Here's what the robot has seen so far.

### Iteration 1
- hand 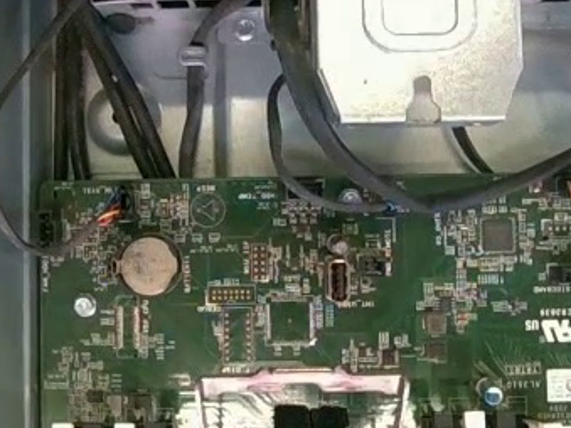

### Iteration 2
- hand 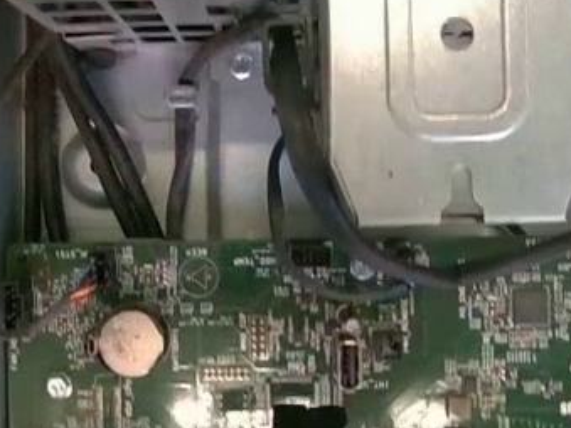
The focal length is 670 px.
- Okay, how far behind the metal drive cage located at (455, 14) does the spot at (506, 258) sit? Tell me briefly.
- Roughly 0.08 meters.
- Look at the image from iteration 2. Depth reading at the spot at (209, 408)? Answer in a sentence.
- I'd estimate 0.21 meters.
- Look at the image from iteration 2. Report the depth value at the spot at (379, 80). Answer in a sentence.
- Its depth is about 0.12 meters.
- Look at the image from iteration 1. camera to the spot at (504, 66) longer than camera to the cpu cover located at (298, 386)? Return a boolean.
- false
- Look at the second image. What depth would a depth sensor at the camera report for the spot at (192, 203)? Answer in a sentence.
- The depth is 0.22 meters.
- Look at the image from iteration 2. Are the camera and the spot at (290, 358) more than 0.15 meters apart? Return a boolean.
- true
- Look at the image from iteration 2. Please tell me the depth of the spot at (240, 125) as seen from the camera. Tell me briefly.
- 0.22 meters or so.
